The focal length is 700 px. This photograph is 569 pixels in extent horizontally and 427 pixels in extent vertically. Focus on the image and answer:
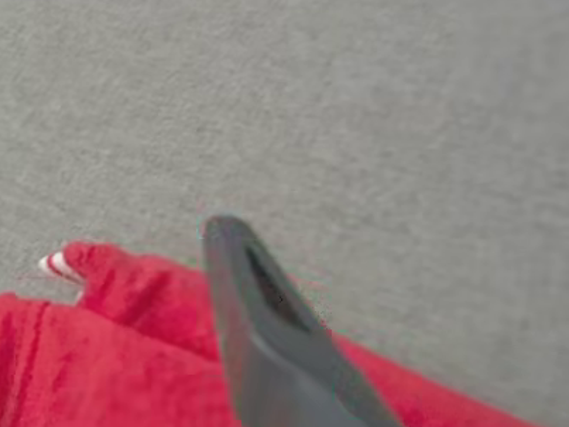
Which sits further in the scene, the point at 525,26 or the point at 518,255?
the point at 525,26

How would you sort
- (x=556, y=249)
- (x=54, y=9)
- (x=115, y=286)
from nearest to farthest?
(x=115, y=286)
(x=556, y=249)
(x=54, y=9)

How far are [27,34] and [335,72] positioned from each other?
0.472 feet

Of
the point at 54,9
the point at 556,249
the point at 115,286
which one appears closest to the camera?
the point at 115,286

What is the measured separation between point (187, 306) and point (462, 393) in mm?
75

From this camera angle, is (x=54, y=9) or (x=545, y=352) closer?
(x=545, y=352)

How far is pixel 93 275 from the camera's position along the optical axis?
19.0cm

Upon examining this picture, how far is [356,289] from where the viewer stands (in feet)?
0.730

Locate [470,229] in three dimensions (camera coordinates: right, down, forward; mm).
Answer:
(52, 5, 230)

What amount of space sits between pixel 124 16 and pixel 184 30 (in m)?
0.032

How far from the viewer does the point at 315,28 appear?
0.284 metres

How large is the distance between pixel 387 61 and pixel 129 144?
9.7 cm

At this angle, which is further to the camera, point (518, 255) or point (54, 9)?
point (54, 9)

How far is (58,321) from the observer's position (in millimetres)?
185

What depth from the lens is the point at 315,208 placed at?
23.9cm

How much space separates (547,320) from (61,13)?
230 millimetres

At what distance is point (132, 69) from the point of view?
28.4 centimetres

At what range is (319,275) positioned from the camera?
0.742 ft

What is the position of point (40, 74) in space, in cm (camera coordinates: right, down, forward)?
(-10.4, -6.2, 29.2)

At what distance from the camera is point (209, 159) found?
0.832 ft

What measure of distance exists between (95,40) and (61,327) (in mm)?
159

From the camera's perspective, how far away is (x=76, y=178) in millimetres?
258

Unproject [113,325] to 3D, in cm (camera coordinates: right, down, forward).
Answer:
(-4.4, 3.0, 18.4)
